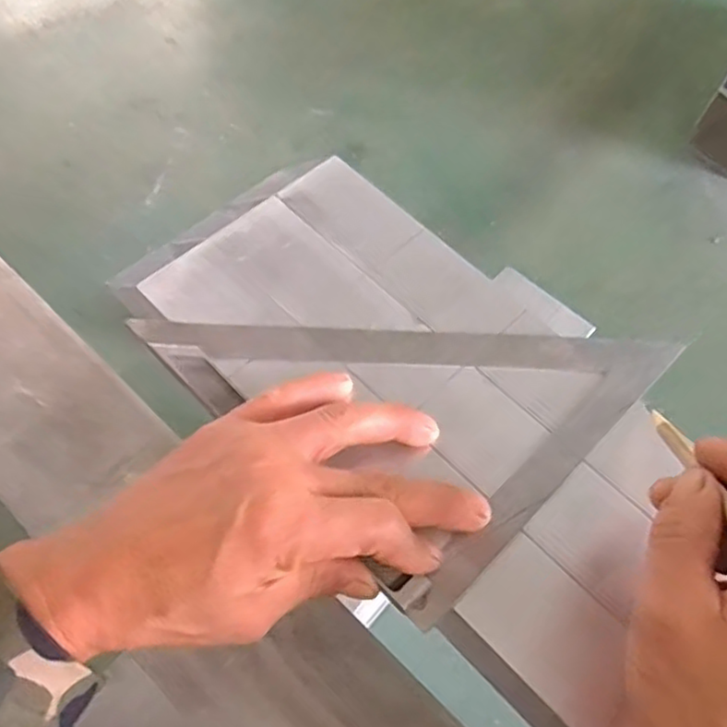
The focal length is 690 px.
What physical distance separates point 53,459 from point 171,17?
3.736ft

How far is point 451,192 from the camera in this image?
113.9 cm

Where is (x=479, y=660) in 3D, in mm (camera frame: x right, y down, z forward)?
(54, 139, 322)

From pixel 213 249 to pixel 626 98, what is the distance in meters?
1.110

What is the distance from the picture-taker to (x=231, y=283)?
1.253 ft

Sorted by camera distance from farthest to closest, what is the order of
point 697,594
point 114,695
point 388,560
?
point 114,695, point 388,560, point 697,594

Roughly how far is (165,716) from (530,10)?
1.383 meters

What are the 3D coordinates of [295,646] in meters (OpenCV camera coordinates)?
(-0.038, 0.158, 0.386)

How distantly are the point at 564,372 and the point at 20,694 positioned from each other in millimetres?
282

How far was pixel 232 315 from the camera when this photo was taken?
375 mm

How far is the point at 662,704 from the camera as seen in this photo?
24.0cm

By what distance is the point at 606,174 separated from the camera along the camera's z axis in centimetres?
117.4

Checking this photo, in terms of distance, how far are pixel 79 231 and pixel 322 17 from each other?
2.028 ft

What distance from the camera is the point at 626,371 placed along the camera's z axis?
0.369m

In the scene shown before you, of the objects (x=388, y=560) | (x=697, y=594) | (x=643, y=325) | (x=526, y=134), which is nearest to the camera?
(x=697, y=594)

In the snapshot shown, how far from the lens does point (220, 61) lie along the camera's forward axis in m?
1.240

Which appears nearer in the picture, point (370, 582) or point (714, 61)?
point (370, 582)

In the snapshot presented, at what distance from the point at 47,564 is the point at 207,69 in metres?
1.140

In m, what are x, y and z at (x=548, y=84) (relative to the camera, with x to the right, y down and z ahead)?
(0.337, -0.509, 1.260)

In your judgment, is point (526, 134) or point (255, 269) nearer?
point (255, 269)

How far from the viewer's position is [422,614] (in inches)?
11.85

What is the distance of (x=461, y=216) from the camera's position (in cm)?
112.0

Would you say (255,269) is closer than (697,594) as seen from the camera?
No
